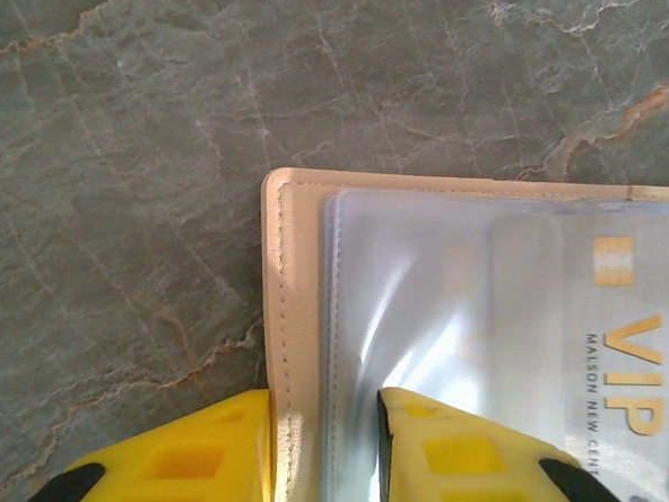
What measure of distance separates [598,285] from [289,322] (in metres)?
0.074

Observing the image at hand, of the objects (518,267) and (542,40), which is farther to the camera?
(542,40)

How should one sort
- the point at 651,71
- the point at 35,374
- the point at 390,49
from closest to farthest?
the point at 35,374 < the point at 390,49 < the point at 651,71

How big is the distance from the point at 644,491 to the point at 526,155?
0.085 meters

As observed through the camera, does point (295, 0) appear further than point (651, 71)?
No

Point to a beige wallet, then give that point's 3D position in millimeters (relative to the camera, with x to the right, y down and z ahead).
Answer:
(290, 292), at (-9, 9, 94)

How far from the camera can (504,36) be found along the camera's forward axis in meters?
0.120

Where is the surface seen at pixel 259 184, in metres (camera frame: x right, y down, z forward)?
(-0.017, -0.015, 0.101)

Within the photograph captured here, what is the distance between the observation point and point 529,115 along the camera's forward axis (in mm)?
121

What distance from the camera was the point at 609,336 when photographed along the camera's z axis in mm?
106

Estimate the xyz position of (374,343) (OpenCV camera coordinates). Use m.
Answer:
(0.008, 0.019, 0.094)

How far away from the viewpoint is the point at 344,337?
9.3 centimetres

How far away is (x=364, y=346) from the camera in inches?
3.70

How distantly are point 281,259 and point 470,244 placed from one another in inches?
1.65

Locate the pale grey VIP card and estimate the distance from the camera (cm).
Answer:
(620, 314), 10.7 cm

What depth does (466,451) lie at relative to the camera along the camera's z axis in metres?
0.071

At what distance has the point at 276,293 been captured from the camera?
0.094 meters

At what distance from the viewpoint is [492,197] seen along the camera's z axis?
0.105m
